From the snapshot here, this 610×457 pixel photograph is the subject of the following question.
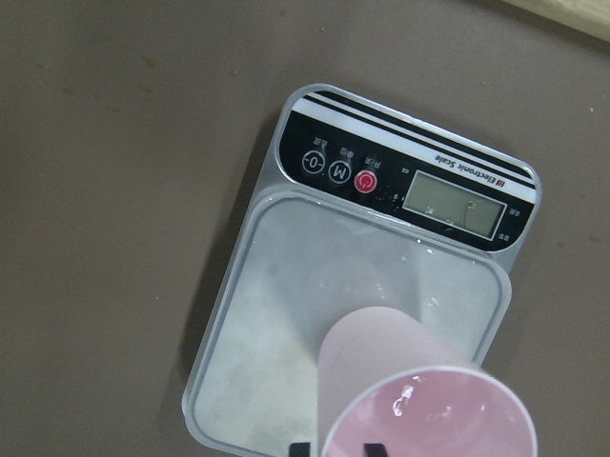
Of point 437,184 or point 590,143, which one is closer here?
point 437,184

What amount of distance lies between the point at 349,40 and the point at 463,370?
17.5 cm

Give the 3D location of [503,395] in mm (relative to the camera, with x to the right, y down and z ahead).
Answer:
(73, 60, 162)

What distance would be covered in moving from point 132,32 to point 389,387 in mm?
222

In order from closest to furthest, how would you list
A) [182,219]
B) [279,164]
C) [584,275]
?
[279,164] → [182,219] → [584,275]

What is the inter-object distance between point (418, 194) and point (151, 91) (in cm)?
15.2

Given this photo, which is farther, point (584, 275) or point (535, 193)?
point (584, 275)

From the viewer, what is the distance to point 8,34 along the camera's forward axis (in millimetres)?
225

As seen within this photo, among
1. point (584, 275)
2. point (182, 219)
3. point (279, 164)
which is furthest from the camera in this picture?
point (584, 275)

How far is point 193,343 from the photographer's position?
0.873ft

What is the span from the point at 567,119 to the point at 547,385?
16.8 cm

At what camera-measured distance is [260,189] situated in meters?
0.227

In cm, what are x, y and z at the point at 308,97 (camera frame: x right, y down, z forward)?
(0.1, -6.6, 22.0)

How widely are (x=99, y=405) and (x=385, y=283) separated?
0.624 feet

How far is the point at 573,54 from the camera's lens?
0.806ft

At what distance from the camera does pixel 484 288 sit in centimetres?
23.1

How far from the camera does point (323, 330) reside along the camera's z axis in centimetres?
22.8

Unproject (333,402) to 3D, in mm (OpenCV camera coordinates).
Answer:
(11, 65, 169)

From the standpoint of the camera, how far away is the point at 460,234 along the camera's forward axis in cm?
24.0

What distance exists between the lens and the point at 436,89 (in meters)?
0.245

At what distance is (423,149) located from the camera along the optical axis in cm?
23.0

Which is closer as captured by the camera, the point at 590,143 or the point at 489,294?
the point at 489,294

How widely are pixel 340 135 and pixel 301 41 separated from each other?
56 millimetres
